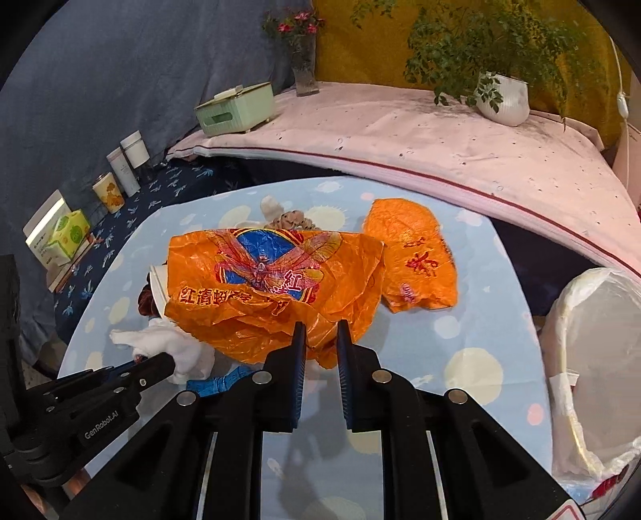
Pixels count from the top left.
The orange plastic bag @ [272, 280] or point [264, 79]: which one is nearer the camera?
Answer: the orange plastic bag @ [272, 280]
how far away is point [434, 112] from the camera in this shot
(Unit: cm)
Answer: 47.8 cm
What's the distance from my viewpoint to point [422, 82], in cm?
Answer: 45.2 cm
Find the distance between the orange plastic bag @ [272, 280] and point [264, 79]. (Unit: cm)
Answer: 111.1 cm
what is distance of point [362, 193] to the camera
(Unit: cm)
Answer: 33.4 cm
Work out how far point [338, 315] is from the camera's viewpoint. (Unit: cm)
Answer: 12.9 cm
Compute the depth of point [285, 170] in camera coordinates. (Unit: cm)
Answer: 45.7 cm
